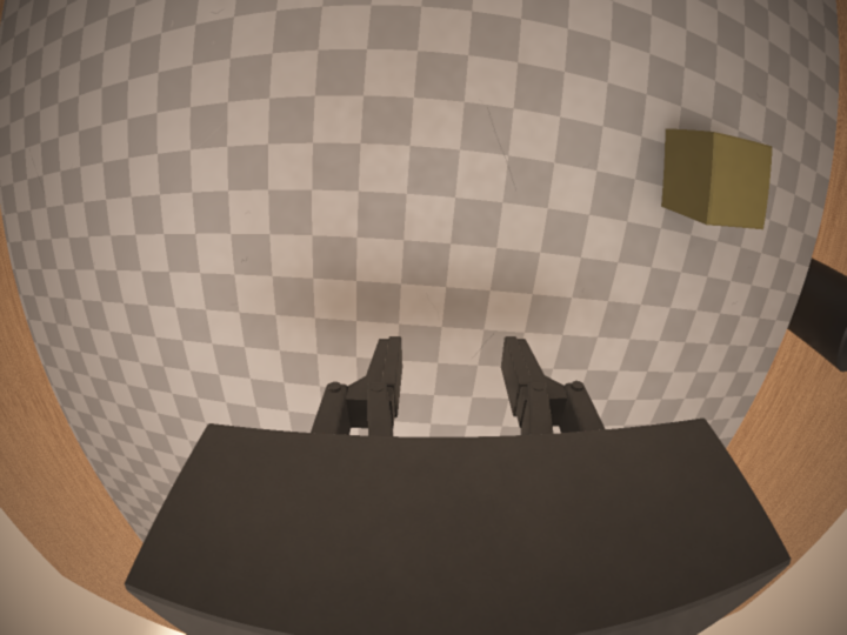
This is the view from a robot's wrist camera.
the block at column 717, row 178 along-axis offset from the jaw tips:
1.3 cm
finger alignment to the block at column 717, row 178:
right 12.4 cm and up 8.5 cm
the spot at pixel column 381, row 308 L/R of the jaws:
left
